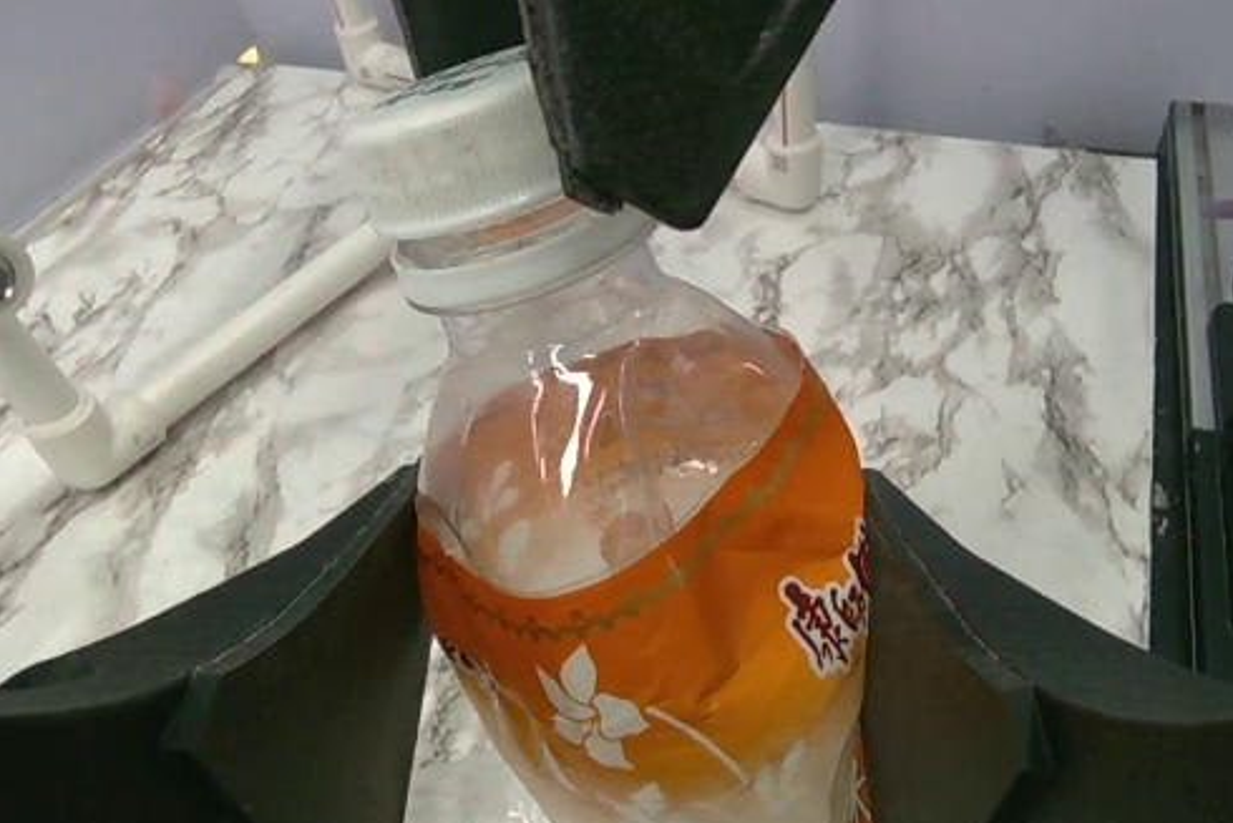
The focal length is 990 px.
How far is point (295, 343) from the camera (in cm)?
56.2
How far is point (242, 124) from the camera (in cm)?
75.3
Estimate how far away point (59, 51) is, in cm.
69.2
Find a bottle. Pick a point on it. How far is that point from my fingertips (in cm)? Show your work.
Where the fingertips would meet: pixel (643, 494), depth ≈ 14.9 cm
Bottle: pixel (642, 557), depth ≈ 10.5 cm
Ahead = object depth - fingertip depth = 10.5 - 14.9 = -4.4 cm
Right of the fingertips ≈ 0.2 cm
Down from the fingertips ≈ 0.1 cm
Distance = √(ahead² + right² + down²) = √((-4.4)² + 0.2² + 0.1²) = 4.4 cm
